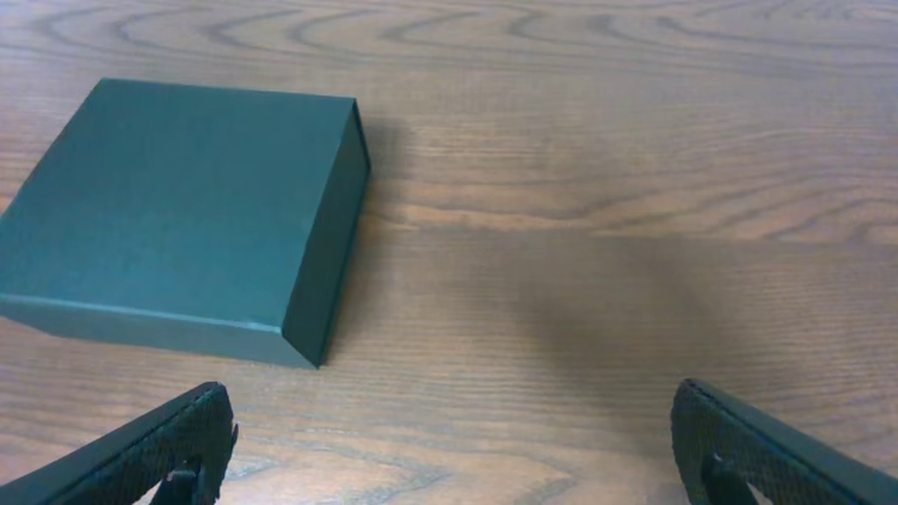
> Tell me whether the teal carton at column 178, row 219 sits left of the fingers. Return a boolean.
true
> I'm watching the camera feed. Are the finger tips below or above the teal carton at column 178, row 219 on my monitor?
The finger tips appear below the teal carton at column 178, row 219 in the photo.
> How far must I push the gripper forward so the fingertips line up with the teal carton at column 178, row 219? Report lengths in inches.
The teal carton at column 178, row 219: 7 inches.
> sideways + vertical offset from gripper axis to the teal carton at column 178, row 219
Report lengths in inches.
Move the gripper 6 inches left and 1 inch down.
